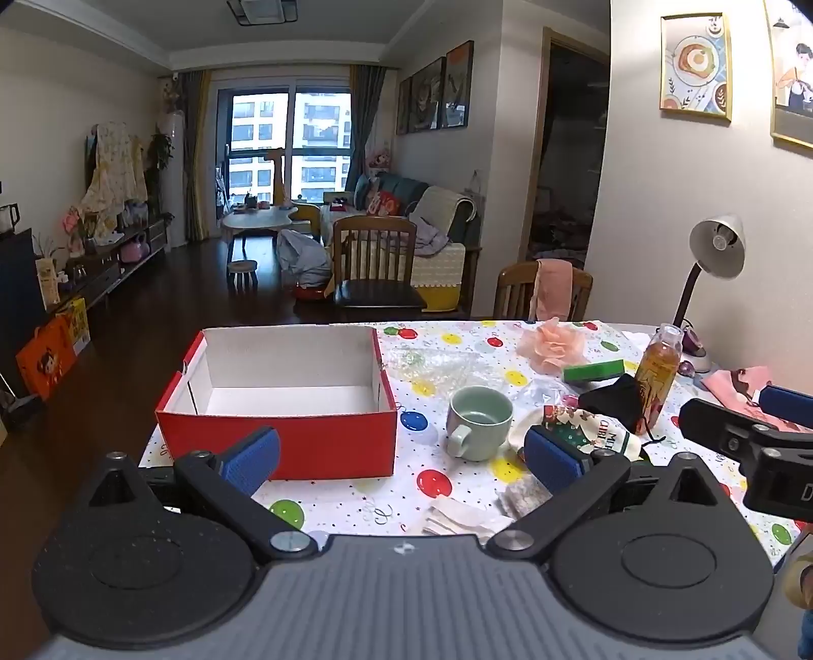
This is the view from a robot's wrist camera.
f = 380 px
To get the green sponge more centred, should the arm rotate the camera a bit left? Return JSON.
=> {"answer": "no"}
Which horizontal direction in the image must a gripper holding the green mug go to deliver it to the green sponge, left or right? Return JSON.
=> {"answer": "right"}
